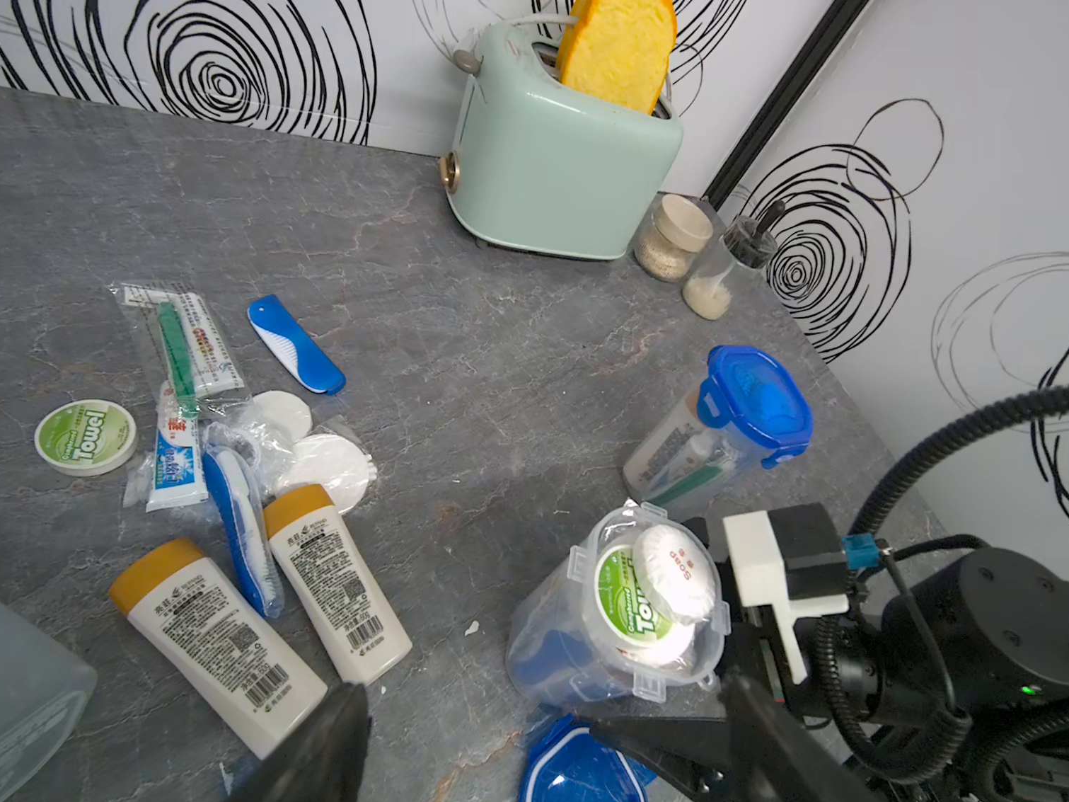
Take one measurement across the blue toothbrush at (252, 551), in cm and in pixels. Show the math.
True size: about 10.3 cm
Edge pixels: (219, 447), (273, 618)
Size in the image = sqrt((273 - 219)^2 + (618 - 447)^2) = 179 px
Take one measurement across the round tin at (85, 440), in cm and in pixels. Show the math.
True size: about 4.8 cm
Edge pixels: (85, 399), (85, 476)
Size in the image = 476 - 399 = 77 px
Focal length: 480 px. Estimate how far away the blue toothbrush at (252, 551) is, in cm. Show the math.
Distance = focal length * true size / size in the image = 480 * 10.3 / 179 = 27.6 cm
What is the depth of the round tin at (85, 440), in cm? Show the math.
Distance = focal length * true size / size in the image = 480 * 4.8 / 77 = 29.9 cm
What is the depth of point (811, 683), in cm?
25.5
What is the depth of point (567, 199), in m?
0.506
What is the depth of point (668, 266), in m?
0.635
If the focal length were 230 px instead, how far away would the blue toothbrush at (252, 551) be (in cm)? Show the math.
Distance = focal length * true size / size in the image = 230 * 10.3 / 179 = 13.2 cm
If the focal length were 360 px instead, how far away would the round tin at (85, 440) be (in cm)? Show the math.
Distance = focal length * true size / size in the image = 360 * 4.8 / 77 = 22.4 cm
